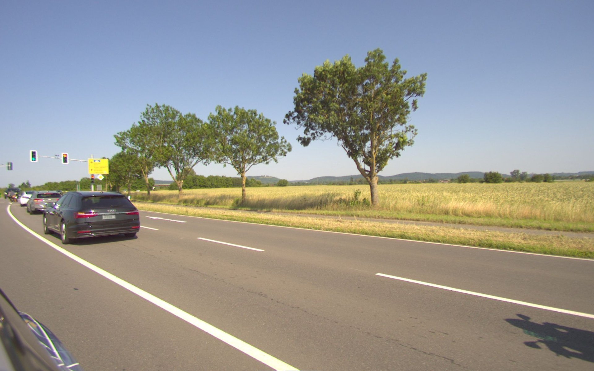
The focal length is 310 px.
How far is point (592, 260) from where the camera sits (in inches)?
247

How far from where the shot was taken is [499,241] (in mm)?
8032

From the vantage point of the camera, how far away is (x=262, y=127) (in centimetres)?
2836

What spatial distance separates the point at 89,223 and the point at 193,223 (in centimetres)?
633

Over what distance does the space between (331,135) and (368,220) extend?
9008 mm

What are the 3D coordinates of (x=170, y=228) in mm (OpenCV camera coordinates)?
(-4787, 1680, 12079)

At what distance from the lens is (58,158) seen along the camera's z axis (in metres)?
39.4

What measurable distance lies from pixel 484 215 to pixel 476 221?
2045 mm

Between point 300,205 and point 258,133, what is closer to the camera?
point 300,205

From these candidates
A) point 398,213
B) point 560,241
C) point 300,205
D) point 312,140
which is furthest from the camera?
point 300,205

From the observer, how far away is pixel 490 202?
15.8 m

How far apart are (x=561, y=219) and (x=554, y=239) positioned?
247 inches

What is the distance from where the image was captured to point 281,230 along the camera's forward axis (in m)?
11.4

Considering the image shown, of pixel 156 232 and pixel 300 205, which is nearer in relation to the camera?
pixel 156 232

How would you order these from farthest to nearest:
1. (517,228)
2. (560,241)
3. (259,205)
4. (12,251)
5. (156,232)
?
(259,205) > (517,228) > (156,232) > (560,241) > (12,251)

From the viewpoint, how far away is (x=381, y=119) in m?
19.3

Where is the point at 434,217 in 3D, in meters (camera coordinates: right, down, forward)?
(7.10, 1.61, 15.45)

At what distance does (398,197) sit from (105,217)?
62.5ft

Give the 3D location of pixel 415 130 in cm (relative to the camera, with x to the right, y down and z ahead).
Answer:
(766, -329, 1914)

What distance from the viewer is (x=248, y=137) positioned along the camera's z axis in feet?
94.0

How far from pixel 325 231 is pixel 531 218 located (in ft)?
33.5

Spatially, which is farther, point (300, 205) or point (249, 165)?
point (249, 165)

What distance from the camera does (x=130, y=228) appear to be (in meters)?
8.33
